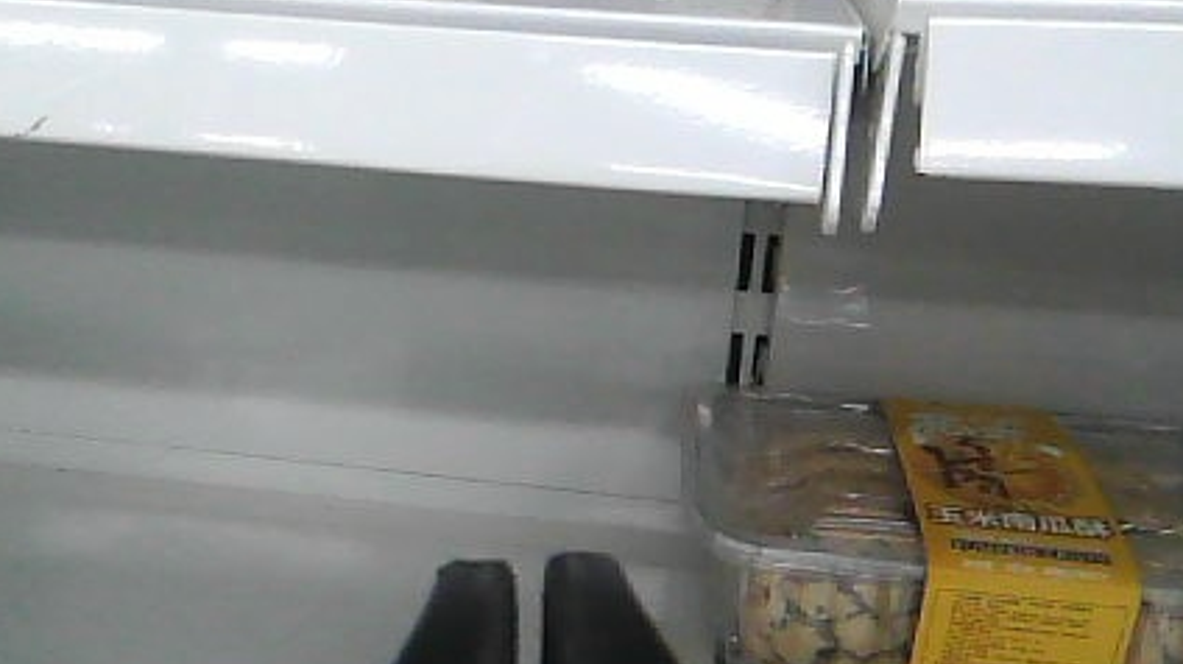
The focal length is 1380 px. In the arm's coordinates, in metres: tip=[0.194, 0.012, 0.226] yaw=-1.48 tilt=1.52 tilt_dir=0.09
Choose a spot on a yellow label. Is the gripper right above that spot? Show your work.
Yellow label: pixel (1033, 581)
Spot straight below the gripper: (522, 656)
Gap right in the image ≈ 0.192 m
Gap up in the image ≈ 0.308 m
Image right, in the arm's axes = (cos(yaw), sin(yaw)) = (cos(-1.48), sin(-1.48)) = (0.091, -0.996)
Image up, in the arm's axes = (-sin(yaw), cos(yaw)) = (0.996, 0.091)
Move = gap right * image right + gap up * image up = 0.192 * (0.091, -0.996) + 0.308 * (0.996, 0.091) = (0.324, -0.163) m
Goal = tip + move = (0.194, 0.012) + (0.324, -0.163) = (0.518, -0.151) m
Distance to move = sqrt(0.324^2 + (-0.163)^2) = 0.363 m
Lined up (within 0.02 m)? 0.363 >= 0.02, so no
